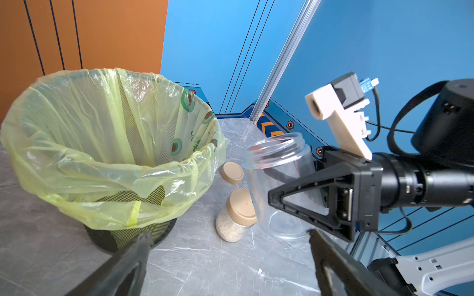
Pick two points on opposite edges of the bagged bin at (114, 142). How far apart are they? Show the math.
True size ≈ 24.9 cm
Edge pixels: (68, 215), (154, 74)
Apparent size = √((154 − 68)² + (215 − 74)²) = 165 px
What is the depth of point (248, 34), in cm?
67.1
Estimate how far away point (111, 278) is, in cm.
6.2
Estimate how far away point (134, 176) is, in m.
0.162
